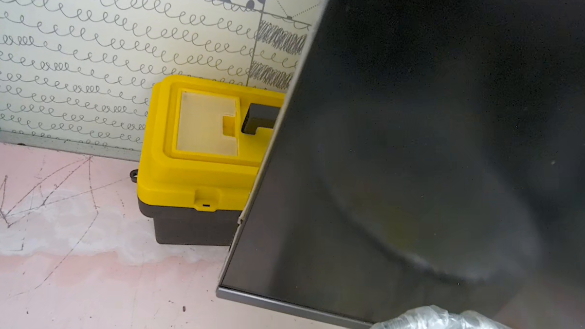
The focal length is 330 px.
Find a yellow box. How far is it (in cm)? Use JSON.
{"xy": [185, 178], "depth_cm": 36.0}
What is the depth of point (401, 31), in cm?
11.6
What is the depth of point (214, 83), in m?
0.437
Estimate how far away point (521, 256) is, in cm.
20.6
